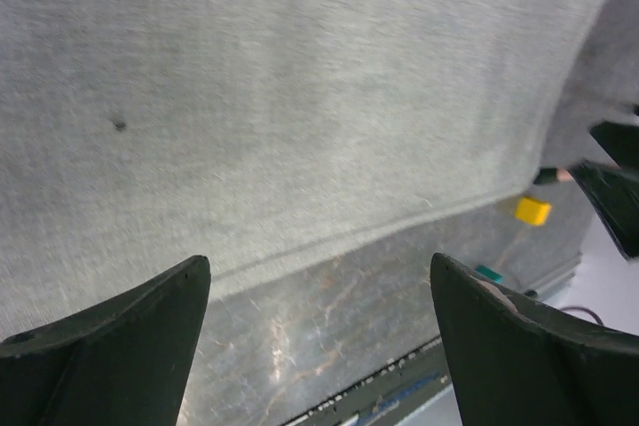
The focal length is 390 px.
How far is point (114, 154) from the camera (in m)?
0.16
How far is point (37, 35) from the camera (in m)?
0.13
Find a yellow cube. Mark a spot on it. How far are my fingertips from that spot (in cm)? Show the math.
Where the fingertips would meet: at (317, 262), depth ~ 14.9 cm
Yellow cube: at (532, 212), depth ~ 43.8 cm
Forward = object depth - fingertip depth = 43.8 - 14.9 = 28.9 cm
Right of the fingertips ~ 24.2 cm
Down from the fingertips ~ -2.0 cm
Distance = sqrt(forward**2 + right**2 + down**2) = sqrt(28.9**2 + 24.2**2 + (-2.0)**2) = 37.7 cm
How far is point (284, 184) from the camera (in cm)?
22.1
